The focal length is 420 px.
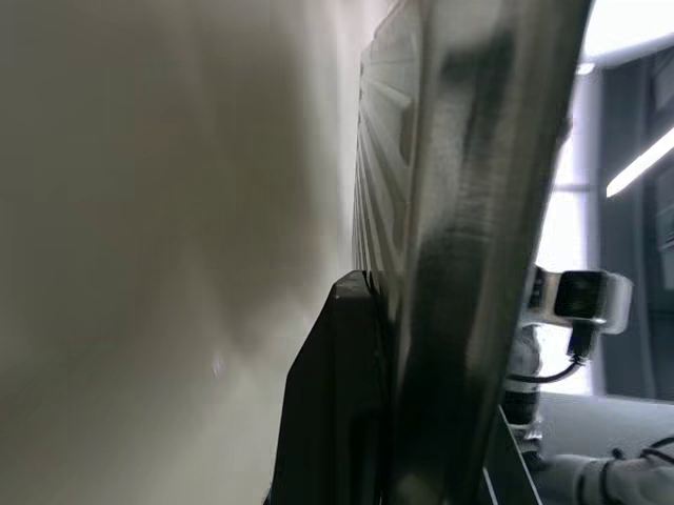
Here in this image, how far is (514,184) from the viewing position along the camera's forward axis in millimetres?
47

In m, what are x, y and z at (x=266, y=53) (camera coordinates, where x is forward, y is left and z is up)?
(0.142, 0.024, 0.069)

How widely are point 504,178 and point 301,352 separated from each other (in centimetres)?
4.1

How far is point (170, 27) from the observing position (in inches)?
3.89

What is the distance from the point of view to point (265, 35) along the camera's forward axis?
0.141m

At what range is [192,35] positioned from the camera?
0.106 m

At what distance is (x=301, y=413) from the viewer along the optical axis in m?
0.061

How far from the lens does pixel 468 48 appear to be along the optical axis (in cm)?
4.6

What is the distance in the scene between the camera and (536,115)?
4.4cm

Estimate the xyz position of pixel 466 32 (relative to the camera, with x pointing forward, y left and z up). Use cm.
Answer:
(4.6, -1.4, 2.5)

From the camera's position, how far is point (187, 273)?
0.109 m

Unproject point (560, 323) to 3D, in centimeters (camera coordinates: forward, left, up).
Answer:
(34.3, -18.6, -5.8)

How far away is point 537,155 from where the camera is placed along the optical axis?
0.150ft
